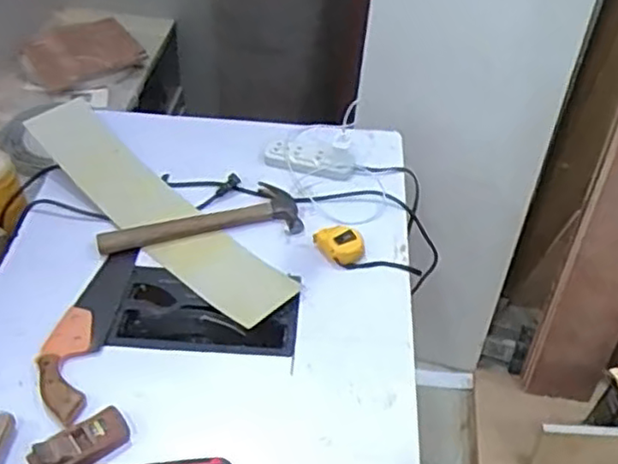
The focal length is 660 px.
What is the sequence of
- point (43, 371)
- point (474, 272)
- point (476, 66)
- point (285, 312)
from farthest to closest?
point (474, 272)
point (476, 66)
point (285, 312)
point (43, 371)

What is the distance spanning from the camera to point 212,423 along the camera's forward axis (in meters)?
0.85

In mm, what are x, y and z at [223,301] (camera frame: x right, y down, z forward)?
(-122, 101, 958)

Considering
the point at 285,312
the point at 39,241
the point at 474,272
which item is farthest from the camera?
the point at 474,272

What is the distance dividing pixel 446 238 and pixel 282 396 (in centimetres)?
92.4

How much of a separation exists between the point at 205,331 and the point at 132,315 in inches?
4.27

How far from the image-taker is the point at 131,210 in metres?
1.19

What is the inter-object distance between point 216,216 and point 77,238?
0.708 feet

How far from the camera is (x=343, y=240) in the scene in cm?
101.9

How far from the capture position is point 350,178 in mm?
1175

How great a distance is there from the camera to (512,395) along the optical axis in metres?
1.77

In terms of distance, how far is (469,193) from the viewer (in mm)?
1624

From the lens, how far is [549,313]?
61.46 inches

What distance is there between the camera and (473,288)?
1.73 metres

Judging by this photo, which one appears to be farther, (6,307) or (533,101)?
(533,101)

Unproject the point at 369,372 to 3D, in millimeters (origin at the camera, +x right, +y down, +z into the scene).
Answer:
(82, 190, 887)

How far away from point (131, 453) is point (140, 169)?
1.680 feet

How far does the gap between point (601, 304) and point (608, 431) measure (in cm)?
29.6

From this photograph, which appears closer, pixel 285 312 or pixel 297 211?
pixel 285 312

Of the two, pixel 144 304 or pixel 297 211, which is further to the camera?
pixel 297 211

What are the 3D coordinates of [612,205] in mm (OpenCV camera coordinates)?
(632, -56, 1352)

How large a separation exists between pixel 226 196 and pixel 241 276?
186 mm

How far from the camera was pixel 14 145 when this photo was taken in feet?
4.79
